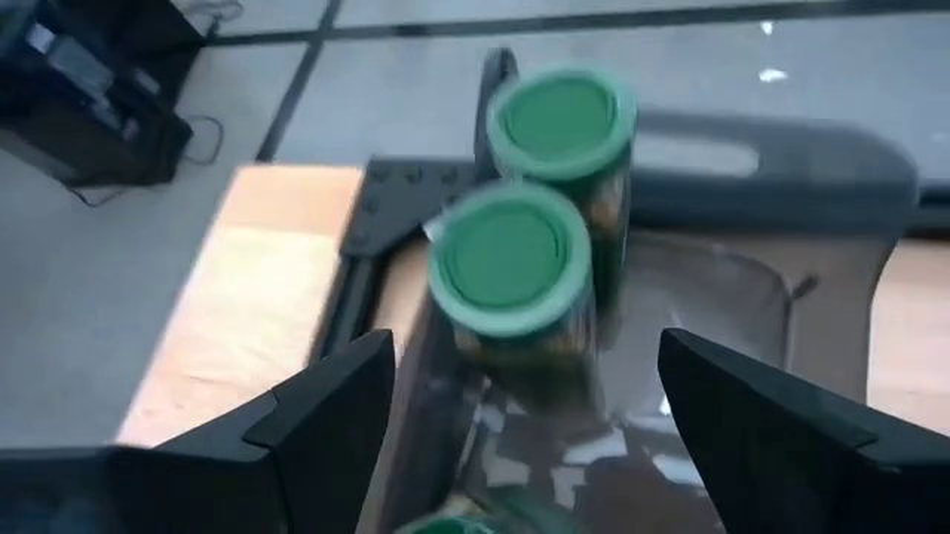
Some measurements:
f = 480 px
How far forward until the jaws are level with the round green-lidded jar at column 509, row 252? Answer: 2.5 cm.
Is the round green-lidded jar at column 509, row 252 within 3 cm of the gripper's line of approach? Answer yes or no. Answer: Yes.
